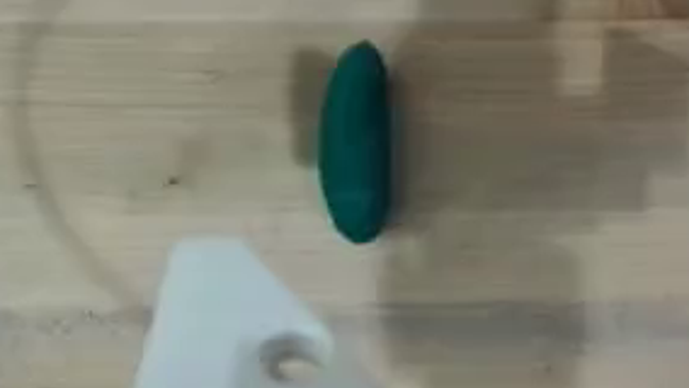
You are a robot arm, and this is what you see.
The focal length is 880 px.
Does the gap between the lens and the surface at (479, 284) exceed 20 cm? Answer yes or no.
yes
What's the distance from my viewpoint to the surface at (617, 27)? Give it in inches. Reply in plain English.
The surface at (617, 27) appears at a camera distance of 16.3 in.
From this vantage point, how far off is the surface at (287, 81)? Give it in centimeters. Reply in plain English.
From the viewpoint of this photo, the surface at (287, 81) is 42.3 cm away.
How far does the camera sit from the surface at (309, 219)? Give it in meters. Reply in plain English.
From the lens, the surface at (309, 219) is about 0.430 m away.
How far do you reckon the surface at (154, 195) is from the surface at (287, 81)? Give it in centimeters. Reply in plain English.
The surface at (154, 195) and the surface at (287, 81) are 8.4 cm apart.
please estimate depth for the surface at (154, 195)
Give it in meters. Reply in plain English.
From where the picture was taken, the surface at (154, 195) is about 0.432 m away.
